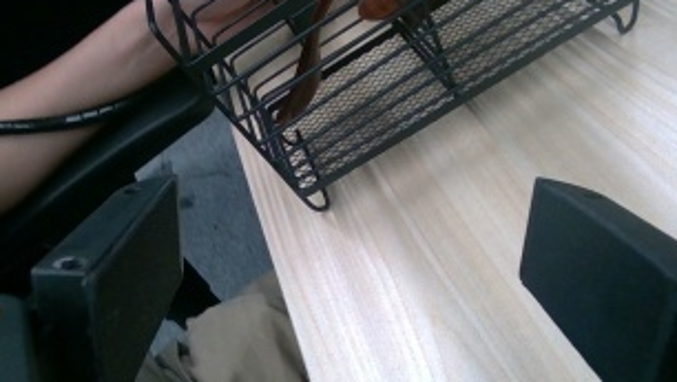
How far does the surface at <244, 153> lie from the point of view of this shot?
about 0.350m
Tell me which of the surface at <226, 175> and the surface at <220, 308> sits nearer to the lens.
the surface at <220, 308>
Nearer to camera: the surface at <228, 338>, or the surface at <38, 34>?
the surface at <228, 338>
